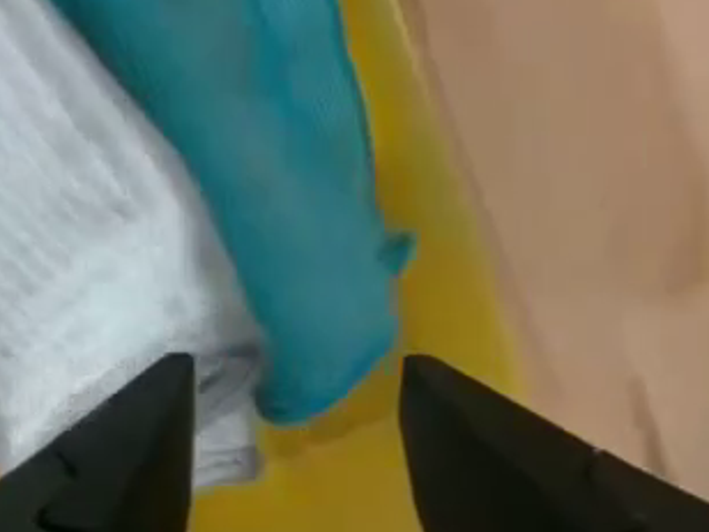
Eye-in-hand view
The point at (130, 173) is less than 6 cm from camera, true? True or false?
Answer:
False.
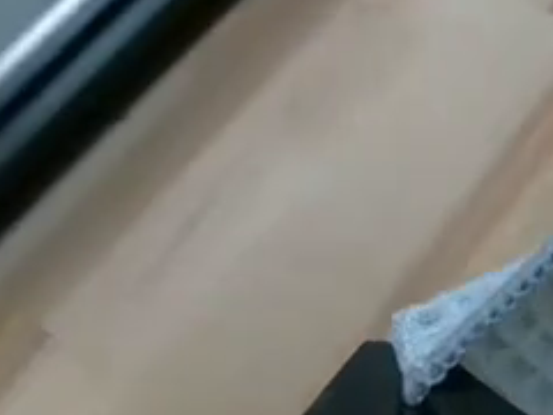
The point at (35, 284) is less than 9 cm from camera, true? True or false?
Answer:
False.
